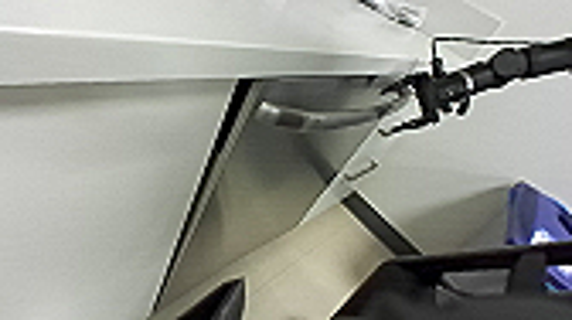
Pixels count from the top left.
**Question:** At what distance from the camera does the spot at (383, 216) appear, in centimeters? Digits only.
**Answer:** 154.5

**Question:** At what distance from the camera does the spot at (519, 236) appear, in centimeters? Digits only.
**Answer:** 84.7

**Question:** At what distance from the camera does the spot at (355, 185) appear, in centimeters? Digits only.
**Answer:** 158.7

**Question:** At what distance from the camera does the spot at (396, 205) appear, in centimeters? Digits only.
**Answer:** 148.7

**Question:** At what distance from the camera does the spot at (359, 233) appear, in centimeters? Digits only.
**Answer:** 157.3

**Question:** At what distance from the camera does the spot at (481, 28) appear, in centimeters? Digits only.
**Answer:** 110.4

